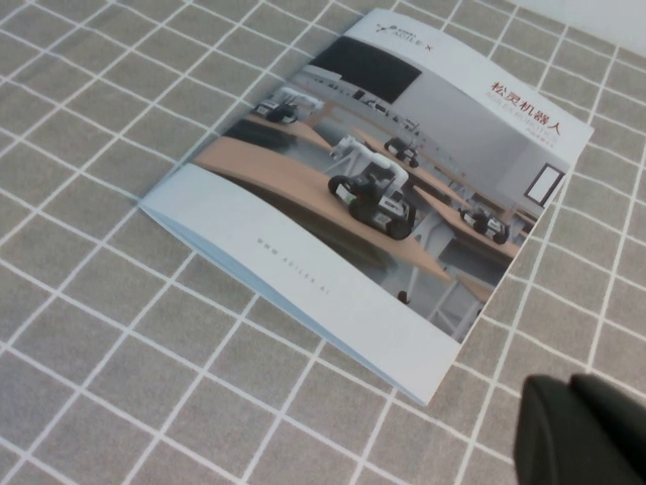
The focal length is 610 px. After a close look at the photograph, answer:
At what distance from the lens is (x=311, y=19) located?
52.9 centimetres

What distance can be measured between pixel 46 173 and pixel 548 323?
33.2 centimetres

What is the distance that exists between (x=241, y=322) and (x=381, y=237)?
106 millimetres

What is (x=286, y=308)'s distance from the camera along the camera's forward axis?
1.182ft

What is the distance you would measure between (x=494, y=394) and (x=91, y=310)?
0.765 feet

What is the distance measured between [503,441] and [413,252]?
0.125 meters

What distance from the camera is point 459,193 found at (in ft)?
1.412

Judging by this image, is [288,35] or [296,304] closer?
[296,304]

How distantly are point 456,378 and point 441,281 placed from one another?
64 mm

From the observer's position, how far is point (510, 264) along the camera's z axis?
16.02 inches

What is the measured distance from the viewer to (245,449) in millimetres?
316

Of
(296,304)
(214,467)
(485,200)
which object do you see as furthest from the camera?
(485,200)

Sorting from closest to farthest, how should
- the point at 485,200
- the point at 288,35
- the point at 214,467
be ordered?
the point at 214,467 → the point at 485,200 → the point at 288,35

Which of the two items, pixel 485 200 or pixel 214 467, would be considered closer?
pixel 214 467

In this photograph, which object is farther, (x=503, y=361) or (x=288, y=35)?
(x=288, y=35)

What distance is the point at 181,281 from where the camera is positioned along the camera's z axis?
0.364m

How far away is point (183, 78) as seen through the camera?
464 mm

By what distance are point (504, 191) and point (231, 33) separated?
25.2 centimetres

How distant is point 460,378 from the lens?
0.356m

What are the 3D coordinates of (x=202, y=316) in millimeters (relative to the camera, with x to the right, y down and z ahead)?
(-69, 35, 353)

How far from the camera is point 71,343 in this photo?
334mm

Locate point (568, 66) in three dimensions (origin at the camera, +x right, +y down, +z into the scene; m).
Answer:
(0.218, -0.167, 0.544)

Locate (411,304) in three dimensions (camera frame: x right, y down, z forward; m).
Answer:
(0.055, 0.030, 0.374)
